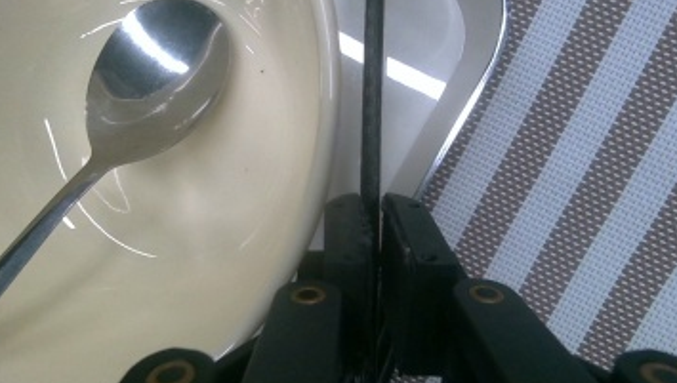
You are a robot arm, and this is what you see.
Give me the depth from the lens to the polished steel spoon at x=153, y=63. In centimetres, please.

11.6 centimetres

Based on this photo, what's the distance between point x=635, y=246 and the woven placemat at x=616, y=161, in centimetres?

2.6 centimetres

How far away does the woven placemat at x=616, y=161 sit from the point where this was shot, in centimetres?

12.2 centimetres

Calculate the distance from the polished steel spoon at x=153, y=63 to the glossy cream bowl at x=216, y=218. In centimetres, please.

5.0 centimetres

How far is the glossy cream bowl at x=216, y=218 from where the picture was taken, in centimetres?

13.6 centimetres

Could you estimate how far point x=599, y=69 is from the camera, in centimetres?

12.1 centimetres

